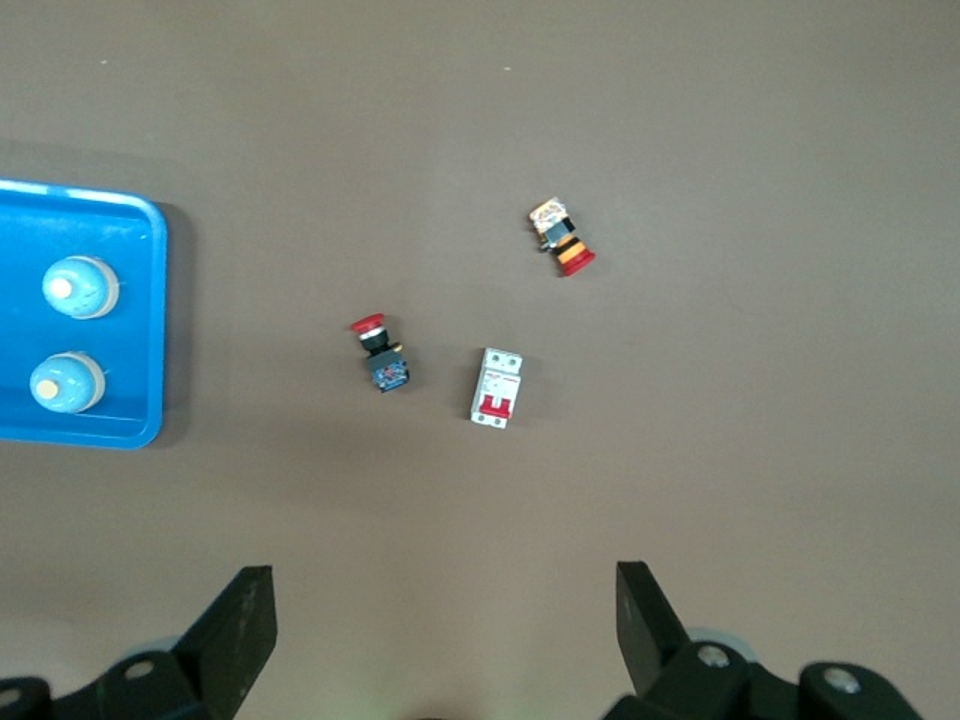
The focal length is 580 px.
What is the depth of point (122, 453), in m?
0.635
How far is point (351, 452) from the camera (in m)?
0.644
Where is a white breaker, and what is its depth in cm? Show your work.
Position in the image: (498, 386)
Edge pixels: (489, 424), (506, 353)
Span in pixels = sqrt((506 - 489)^2 + (424 - 353)^2) = 73 px
True span: about 7.5 cm
Depth = focal length * true span / span in pixels = 580 * 7.5 / 73 = 59.6 cm
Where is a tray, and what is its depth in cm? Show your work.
Position in the image: (51, 224)
Edge pixels: (83, 189), (83, 444)
Span in pixels = 444 - 189 = 255 px
True span: about 25.9 cm
Depth = focal length * true span / span in pixels = 580 * 25.9 / 255 = 58.9 cm
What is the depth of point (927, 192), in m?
0.625
